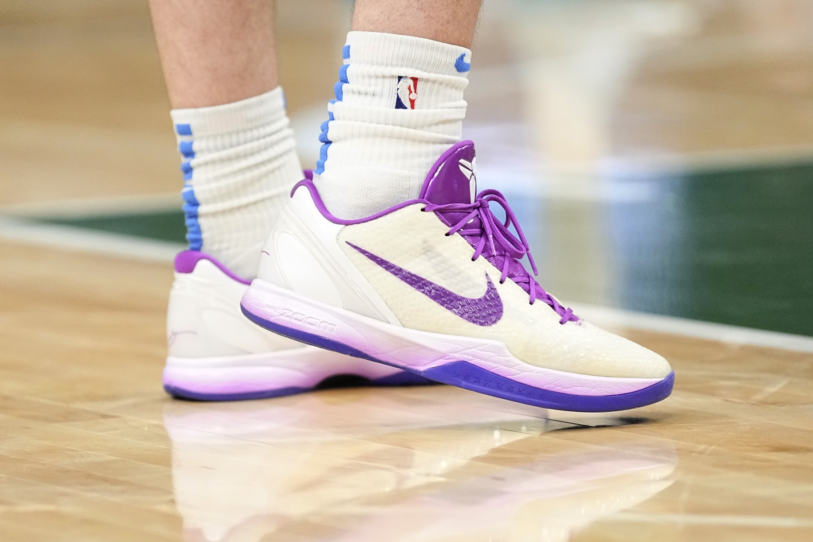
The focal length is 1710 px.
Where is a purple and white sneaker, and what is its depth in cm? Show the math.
Position in the image: (443, 297)
Endpoints: (271, 236), (671, 382)
Span in the image = √((671 − 271)² + (382 − 236)²) = 426 px
Real span ≈ 29.6 cm
Distance from the camera = focal length × real span / span in the image = 1710 × 29.6 / 426 = 118.8 cm
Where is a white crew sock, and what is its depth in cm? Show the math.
Position in the image: (236, 176)
Endpoints: (228, 266), (242, 100)
Span in the image = √((242 − 228)² + (266 − 100)²) = 167 px
Real span ≈ 12.6 cm
Distance from the camera = focal length × real span / span in the image = 1710 × 12.6 / 167 = 129.0 cm
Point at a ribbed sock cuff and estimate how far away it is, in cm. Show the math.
Position in the image: (406, 54)
Endpoints: (345, 45), (468, 63)
Span in the image = √((468 − 345)² + (63 − 45)²) = 124 px
Real span ≈ 8.6 cm
Distance from the camera = focal length × real span / span in the image = 1710 × 8.6 / 124 = 118.6 cm
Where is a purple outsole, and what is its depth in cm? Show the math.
Position in the image: (494, 380)
Endpoints: (243, 312), (666, 397)
Span in the image = √((666 − 243)² + (397 − 312)²) = 431 px
Real span ≈ 29.7 cm
Distance from the camera = focal length × real span / span in the image = 1710 × 29.7 / 431 = 117.8 cm
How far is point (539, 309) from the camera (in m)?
1.20
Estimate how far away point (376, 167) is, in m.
1.19
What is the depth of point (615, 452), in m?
1.12
